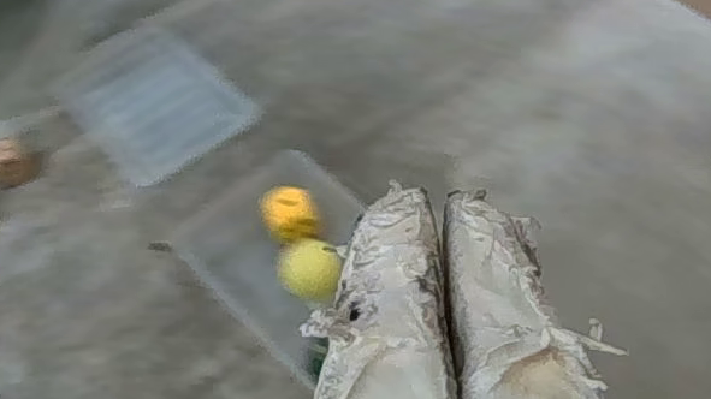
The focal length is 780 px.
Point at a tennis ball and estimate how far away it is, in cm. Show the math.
Position in the image: (310, 261)
Edge pixels: (300, 297), (317, 241)
Span in pixels = √((317 − 300)² + (297 − 241)²) = 59 px
Real span ≈ 6.3 cm
Depth = focal length × real span ÷ span in pixels = 780 × 6.3 ÷ 59 = 83.3 cm
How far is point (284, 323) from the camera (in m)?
0.849
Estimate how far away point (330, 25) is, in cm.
114.7
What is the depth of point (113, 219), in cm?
95.8
